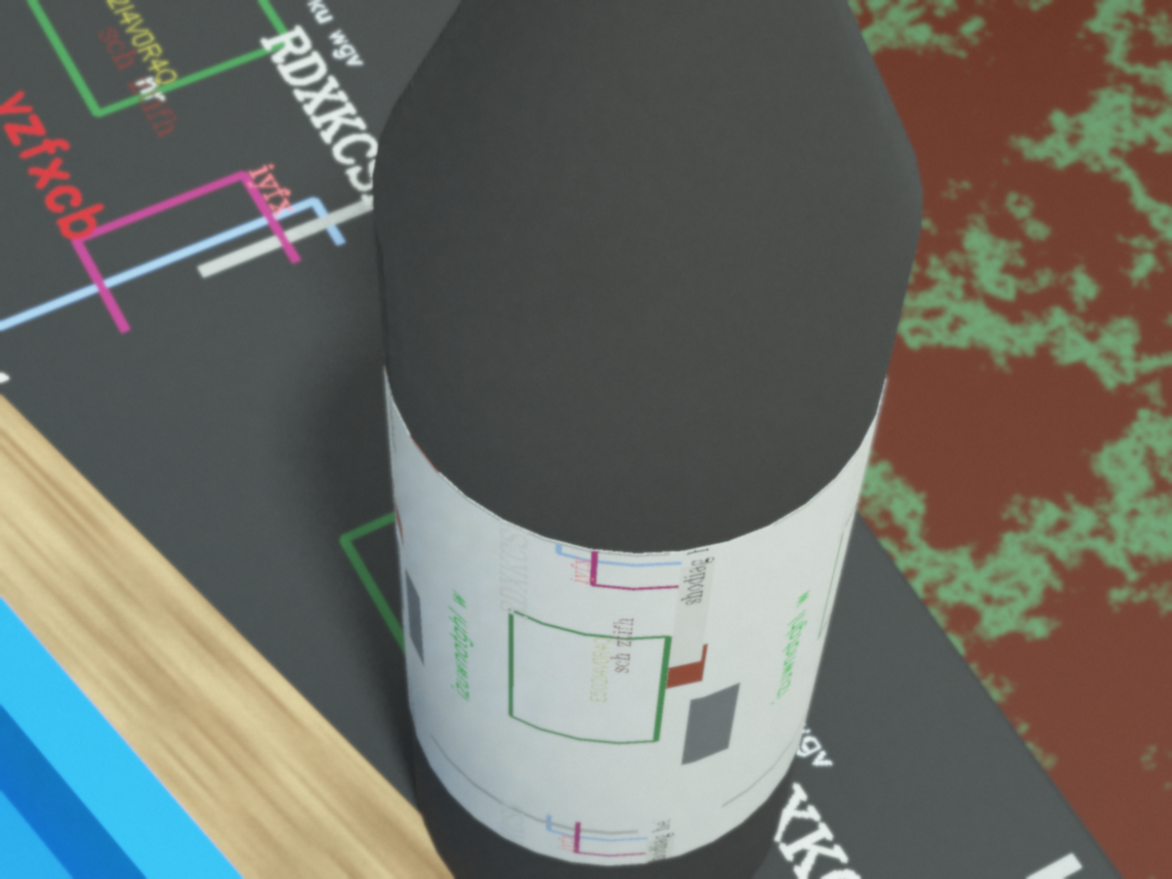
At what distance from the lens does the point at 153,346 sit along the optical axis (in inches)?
20.87

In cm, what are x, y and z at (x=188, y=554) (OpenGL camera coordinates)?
(-8.6, -2.5, -50.0)

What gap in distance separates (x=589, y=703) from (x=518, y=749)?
0.027 meters

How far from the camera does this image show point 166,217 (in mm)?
551

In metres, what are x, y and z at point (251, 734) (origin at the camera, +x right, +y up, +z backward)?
(-0.069, -0.061, -0.476)

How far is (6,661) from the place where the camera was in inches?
15.74

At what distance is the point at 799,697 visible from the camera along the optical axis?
1.320ft

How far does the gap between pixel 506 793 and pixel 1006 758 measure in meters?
0.124

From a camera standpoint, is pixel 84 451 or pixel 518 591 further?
pixel 84 451

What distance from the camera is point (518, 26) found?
0.917 ft

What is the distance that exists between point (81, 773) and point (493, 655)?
77 millimetres

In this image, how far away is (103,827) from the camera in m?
0.385

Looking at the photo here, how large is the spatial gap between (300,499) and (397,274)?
20.6 centimetres

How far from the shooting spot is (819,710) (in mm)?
483

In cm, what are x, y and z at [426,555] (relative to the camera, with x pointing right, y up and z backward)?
(-2.5, -1.8, -36.2)

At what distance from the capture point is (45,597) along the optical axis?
19.40 inches

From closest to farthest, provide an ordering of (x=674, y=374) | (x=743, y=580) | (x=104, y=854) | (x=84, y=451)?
(x=674, y=374) < (x=743, y=580) < (x=104, y=854) < (x=84, y=451)

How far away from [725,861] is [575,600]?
115 millimetres

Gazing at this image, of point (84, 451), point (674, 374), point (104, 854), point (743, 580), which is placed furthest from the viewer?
point (84, 451)

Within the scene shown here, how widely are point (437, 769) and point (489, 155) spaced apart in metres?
0.169

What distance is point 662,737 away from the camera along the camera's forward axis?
37.8 cm

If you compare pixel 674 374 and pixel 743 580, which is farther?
pixel 743 580
